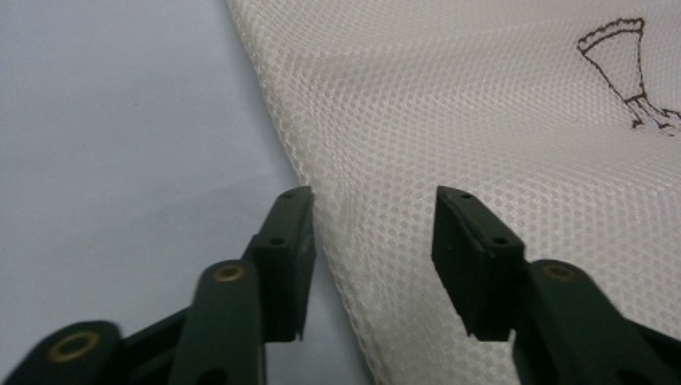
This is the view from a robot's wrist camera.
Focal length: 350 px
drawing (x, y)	<627, 72>
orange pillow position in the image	Orange pillow not visible
